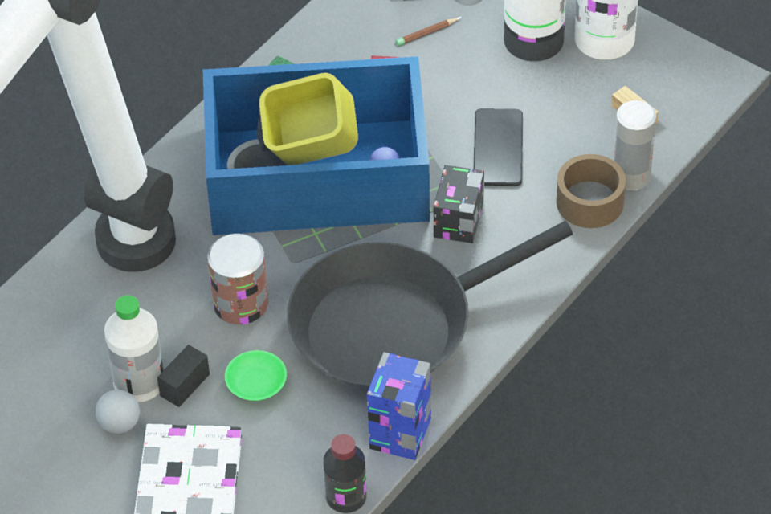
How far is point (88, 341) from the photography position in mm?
3420

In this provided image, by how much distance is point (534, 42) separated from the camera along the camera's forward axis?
12.127 feet

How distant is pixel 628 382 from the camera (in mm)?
4139

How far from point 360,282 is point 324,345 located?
0.382 ft

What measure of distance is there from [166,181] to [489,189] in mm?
460

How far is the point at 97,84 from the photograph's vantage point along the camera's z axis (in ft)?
10.419

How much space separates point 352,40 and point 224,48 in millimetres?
903

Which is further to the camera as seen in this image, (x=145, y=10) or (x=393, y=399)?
(x=145, y=10)

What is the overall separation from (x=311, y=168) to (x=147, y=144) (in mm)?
1090

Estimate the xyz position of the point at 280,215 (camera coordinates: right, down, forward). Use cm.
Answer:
(-14.3, -5.7, 350.9)

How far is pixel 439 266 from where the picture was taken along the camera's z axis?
11.271 ft

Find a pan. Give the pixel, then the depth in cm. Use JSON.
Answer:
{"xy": [389, 305], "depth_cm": 344.3}

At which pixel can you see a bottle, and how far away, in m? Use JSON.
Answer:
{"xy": [344, 475], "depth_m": 3.176}

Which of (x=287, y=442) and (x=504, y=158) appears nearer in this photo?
(x=287, y=442)

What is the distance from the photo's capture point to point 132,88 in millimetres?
4570

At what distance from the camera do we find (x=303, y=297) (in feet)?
11.229

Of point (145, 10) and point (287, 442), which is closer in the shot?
point (287, 442)

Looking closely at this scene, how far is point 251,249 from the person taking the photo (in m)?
3.372

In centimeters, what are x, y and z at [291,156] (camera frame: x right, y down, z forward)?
(-12.6, -13.6, 346.5)
